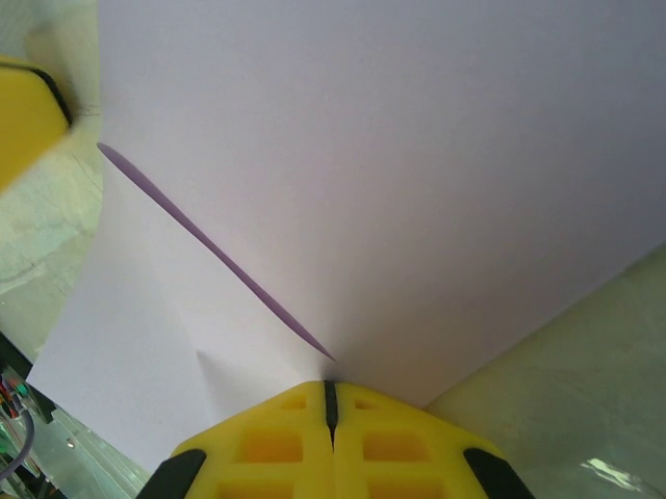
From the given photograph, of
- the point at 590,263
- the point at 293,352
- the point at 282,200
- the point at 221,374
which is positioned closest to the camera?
the point at 590,263

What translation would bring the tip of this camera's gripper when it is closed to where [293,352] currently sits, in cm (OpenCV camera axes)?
(-0.9, -1.1, 0.2)

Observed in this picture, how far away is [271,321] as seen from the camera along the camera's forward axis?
9.5 cm

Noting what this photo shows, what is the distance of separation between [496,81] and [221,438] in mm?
65

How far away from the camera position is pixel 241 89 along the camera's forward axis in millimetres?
68

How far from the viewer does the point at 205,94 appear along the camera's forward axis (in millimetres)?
74

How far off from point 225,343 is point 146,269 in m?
0.034

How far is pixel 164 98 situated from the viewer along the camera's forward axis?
81mm

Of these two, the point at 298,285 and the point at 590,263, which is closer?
the point at 590,263

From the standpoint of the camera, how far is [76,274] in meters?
0.161

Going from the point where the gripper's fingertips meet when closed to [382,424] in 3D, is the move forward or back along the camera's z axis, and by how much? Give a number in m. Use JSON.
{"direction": "back", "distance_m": 0.022}

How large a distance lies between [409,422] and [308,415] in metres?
0.018

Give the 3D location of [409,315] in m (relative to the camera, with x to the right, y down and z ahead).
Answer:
(0.014, 0.011, 0.070)

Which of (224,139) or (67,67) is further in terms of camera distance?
(67,67)

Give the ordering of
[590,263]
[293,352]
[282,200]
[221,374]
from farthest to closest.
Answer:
[221,374] > [293,352] > [282,200] > [590,263]

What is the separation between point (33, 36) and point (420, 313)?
0.112 m

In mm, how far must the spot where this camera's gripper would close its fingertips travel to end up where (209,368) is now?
52

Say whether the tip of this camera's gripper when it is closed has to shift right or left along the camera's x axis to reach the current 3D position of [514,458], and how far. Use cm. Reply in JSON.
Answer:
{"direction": "right", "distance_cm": 3.1}

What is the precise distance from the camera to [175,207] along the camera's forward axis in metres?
0.097

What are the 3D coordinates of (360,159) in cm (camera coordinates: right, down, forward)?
(0.5, -1.4, 6.1)

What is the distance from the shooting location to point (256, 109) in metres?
0.068

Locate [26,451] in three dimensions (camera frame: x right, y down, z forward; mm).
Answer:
(-286, 191, 385)

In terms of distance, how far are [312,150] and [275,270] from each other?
0.030 m

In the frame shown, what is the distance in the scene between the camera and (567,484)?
0.218ft

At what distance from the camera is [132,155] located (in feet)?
0.319
